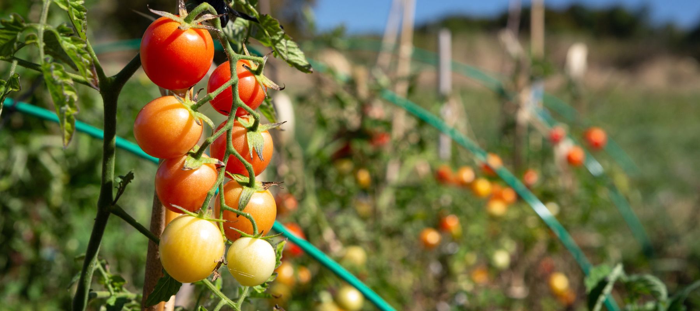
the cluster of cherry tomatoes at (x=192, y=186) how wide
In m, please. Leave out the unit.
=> 0.047
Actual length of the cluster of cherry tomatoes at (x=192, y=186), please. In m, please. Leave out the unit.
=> 0.113
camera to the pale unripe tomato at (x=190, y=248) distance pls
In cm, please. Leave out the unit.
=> 25.4
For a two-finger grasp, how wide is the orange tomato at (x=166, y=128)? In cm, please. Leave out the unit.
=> 2.8
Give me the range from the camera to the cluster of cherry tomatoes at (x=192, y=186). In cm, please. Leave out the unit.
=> 26.7
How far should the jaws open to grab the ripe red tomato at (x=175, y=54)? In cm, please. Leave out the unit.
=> 3.0
